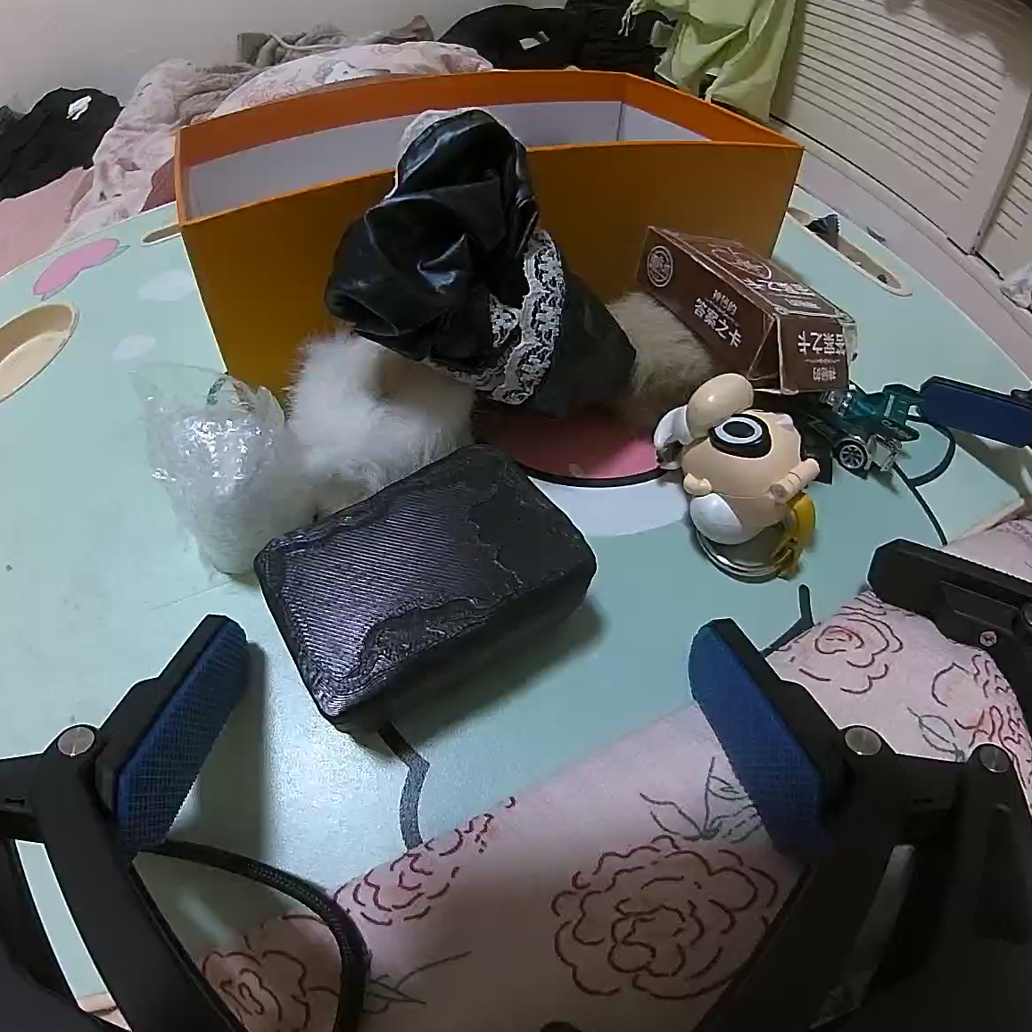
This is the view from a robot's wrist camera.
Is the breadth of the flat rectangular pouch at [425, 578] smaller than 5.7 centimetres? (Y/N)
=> Y
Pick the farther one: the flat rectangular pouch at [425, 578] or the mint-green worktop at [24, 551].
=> the mint-green worktop
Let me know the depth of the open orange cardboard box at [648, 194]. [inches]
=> 6.3 inches
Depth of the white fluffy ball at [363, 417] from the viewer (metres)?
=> 0.126 metres
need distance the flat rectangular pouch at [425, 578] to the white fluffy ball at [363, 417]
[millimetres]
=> 45 millimetres
